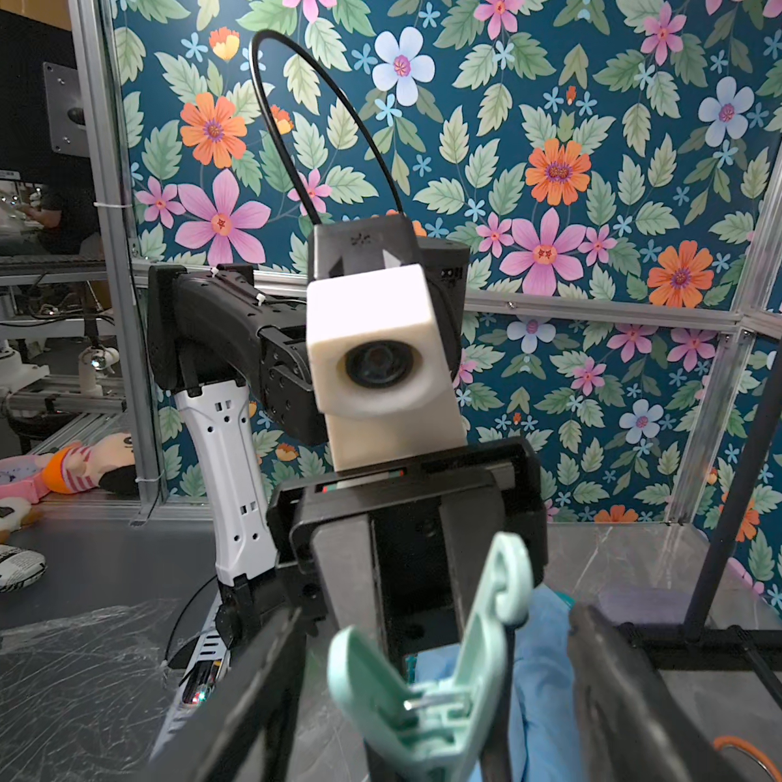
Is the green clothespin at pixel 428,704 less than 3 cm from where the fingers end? yes
